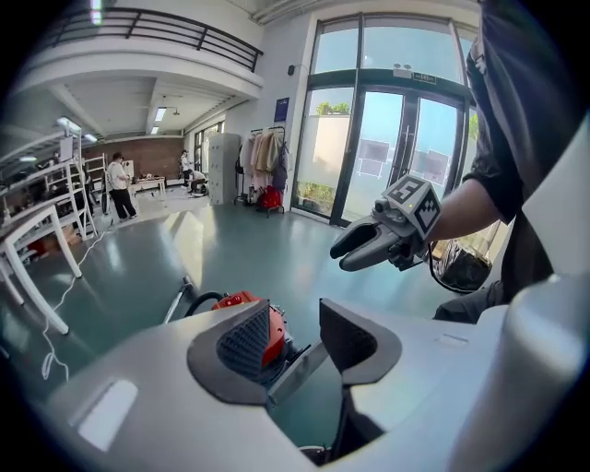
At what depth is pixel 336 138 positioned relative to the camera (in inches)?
80.95

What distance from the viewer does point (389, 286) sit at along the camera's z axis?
1232mm

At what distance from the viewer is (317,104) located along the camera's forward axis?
79.25 inches

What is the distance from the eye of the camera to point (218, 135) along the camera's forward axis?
2620 millimetres

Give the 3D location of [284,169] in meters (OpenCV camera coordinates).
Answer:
(-0.178, -1.064, 2.177)

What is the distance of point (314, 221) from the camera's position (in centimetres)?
255.6

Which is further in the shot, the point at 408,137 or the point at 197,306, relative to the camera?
the point at 408,137

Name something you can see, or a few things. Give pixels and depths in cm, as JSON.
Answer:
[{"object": "vacuum", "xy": [277, 336], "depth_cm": 33.6}]

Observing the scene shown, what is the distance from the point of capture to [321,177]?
2.43m

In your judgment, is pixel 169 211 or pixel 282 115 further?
pixel 169 211

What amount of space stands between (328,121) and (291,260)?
7.935ft

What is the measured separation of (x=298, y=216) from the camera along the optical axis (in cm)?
272.6

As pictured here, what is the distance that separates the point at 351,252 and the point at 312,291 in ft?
3.30

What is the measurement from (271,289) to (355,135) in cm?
243.9

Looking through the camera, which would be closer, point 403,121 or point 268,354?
point 268,354

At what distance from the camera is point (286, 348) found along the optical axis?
0.34 m

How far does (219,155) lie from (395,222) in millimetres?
3656

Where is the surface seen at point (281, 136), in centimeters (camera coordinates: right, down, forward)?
(-23.0, -164.8, 208.8)
